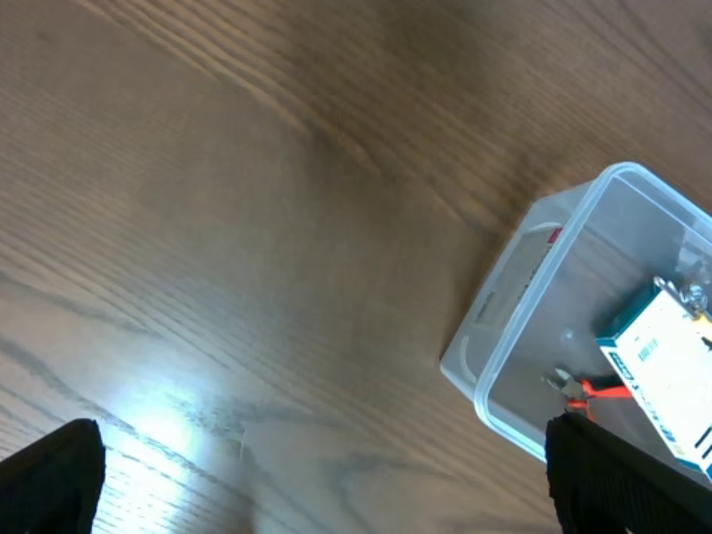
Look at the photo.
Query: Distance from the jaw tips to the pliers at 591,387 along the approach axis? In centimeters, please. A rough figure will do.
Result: 24
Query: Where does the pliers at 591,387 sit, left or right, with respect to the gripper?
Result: right
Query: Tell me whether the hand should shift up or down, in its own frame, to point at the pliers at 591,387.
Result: down
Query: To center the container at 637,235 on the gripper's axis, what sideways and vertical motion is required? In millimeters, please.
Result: right by 246 / down by 79
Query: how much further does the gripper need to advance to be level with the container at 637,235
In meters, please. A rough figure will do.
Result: 0.30
